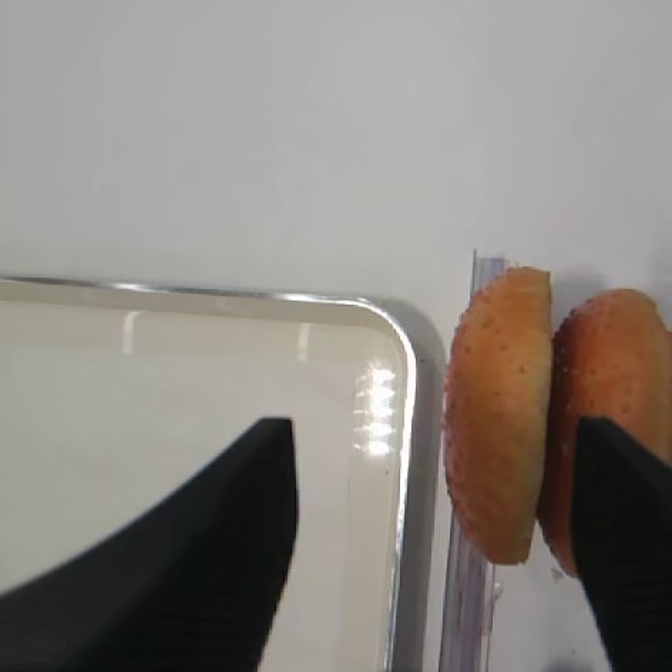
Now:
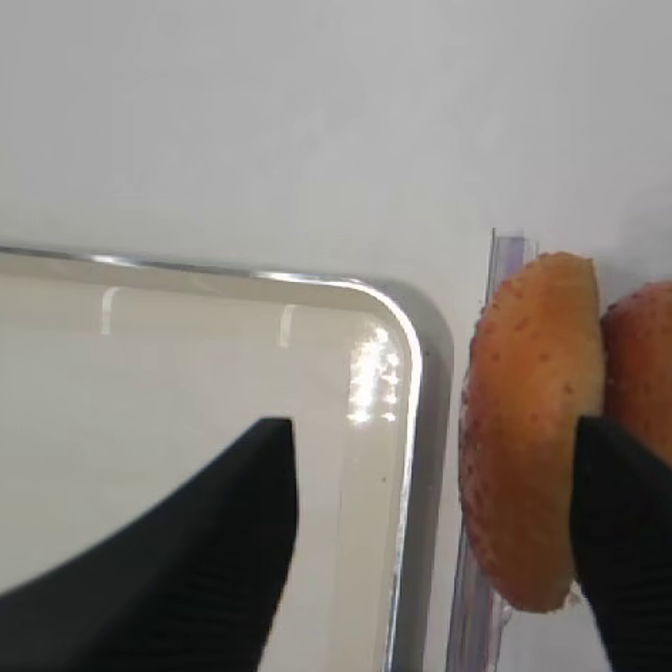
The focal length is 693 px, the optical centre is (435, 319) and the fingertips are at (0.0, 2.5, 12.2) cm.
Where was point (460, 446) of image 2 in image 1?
[443, 427]
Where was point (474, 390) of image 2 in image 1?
[452, 378]
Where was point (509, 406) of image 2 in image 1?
[476, 387]
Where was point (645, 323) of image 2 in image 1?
[593, 321]
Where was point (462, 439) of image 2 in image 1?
[443, 421]
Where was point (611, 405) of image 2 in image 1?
[565, 387]
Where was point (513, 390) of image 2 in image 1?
[480, 374]
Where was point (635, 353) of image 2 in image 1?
[585, 345]
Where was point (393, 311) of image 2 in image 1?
[393, 325]
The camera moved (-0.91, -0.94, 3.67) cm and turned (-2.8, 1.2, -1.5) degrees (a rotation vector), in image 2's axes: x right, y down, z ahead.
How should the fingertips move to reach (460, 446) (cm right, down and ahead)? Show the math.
In image 1: (443, 427)
Lens distortion: small
Without the rotation = (443, 427) rotated by (2.8, -1.2, 1.5) degrees = (426, 393)
Parallax in y = 393 - 446 = -53 px
Pixels from centre = 393 - 319 = 74 px
Depth = (focal length * move down - pixels from centre * move ahead) / parallax = (693 * (-0.94) - 74 * 3.67) / (-53) = (-651.42 - 271.58) / (-53) = -923 / (-53) = 17.4 cm
Right of the camera = (x - centre x) * depth / focal length = (460 - 435) * 17.4 / 693 = 0.6 cm
Down from the camera = (y - centre y) * depth / focal length = (446 - 319) * 17.4 / 693 = 3.2 cm
From the fingertips = (right, down, depth) - fingertips = (0.6, 3.2, 17.4) - (0.0, 2.5, 12.2) = (0.6, 0.7, 5.2) cm
Between the fingers? no
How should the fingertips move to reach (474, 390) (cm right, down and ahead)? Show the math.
In image 1: (452, 378)
Lens distortion: small
Without the rotation = (452, 378) rotated by (2.8, -1.2, 1.5) degrees = (436, 344)
Parallax in y = 344 - 390 = -46 px
Pixels from centre = 344 - 319 = 25 px
Depth = (focal length * move down - pixels from centre * move ahead) / parallax = (693 * (-0.94) - 25 * 3.67) / (-46) = (-651.42 - 91.75) / (-46) = -743.17 / (-46) = 16.2 cm
Right of the camera = (x - centre x) * depth / focal length = (474 - 435) * 16.2 / 693 = 0.9 cm
Down from the camera = (y - centre y) * depth / focal length = (390 - 319) * 16.2 / 693 = 1.7 cm
From the fingertips = (right, down, depth) - fingertips = (0.9, 1.7, 16.2) - (0.0, 2.5, 12.2) = (0.9, -0.8, 4.0) cm
Between the fingers? no
